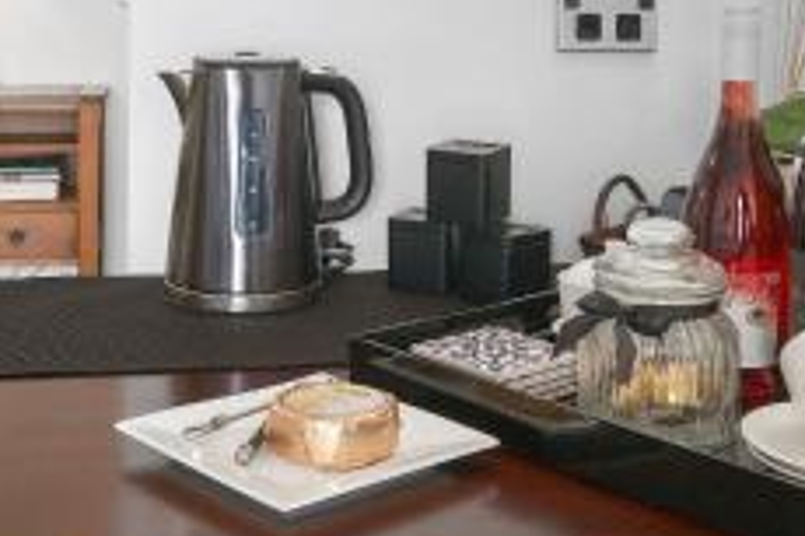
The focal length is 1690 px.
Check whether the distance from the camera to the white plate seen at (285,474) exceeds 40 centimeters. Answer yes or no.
Yes
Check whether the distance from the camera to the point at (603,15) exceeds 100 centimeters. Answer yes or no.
Yes
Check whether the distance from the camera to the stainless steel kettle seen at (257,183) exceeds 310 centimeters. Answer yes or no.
No
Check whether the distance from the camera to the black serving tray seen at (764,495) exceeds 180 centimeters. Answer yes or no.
No
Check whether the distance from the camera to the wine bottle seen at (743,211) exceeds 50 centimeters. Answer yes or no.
Yes
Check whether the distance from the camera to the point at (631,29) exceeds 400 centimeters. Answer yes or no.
No
